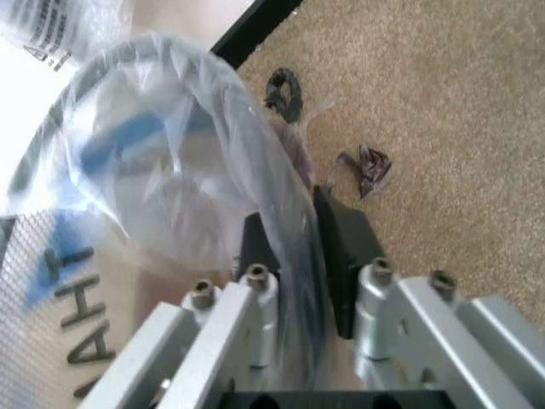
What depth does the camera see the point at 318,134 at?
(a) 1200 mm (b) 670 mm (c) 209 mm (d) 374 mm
d
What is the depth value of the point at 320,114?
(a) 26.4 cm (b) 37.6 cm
b
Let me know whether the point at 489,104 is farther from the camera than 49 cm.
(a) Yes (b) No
b
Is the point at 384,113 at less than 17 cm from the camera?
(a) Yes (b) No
b
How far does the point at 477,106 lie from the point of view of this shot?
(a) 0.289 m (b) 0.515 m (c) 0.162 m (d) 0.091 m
a
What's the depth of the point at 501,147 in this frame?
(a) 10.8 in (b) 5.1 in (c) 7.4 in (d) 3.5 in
a
